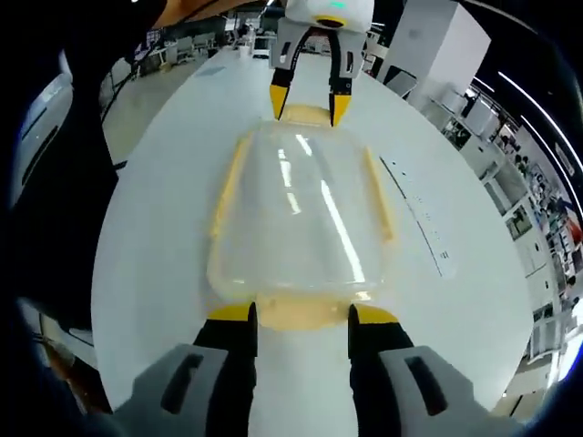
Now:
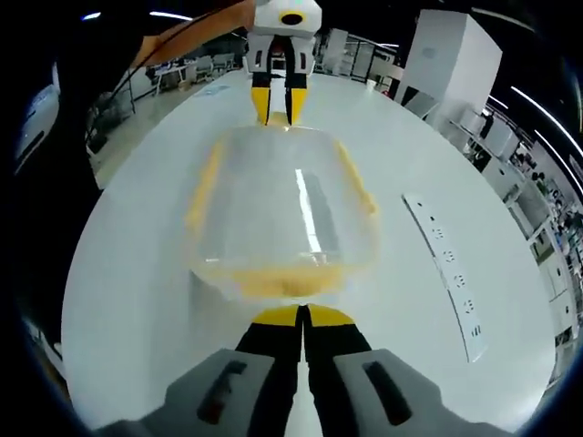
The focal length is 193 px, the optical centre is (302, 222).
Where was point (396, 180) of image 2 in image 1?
[375, 147]
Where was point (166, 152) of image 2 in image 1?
[185, 126]
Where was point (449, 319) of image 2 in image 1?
[420, 242]
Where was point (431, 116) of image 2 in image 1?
[413, 95]
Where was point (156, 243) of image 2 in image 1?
[199, 191]
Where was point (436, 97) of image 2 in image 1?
[419, 77]
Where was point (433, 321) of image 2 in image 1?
[407, 241]
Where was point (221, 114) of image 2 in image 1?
[226, 94]
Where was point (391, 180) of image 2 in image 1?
[370, 147]
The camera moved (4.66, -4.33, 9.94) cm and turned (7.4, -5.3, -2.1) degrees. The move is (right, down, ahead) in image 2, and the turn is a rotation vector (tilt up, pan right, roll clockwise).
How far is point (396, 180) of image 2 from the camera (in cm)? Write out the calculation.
In image 1: (375, 147)
Lens distortion: too large to triangulate
Depth ≈ 33.5 cm
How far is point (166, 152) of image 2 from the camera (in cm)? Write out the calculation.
In image 1: (185, 126)
Lens distortion: too large to triangulate
Depth ≈ 30.9 cm
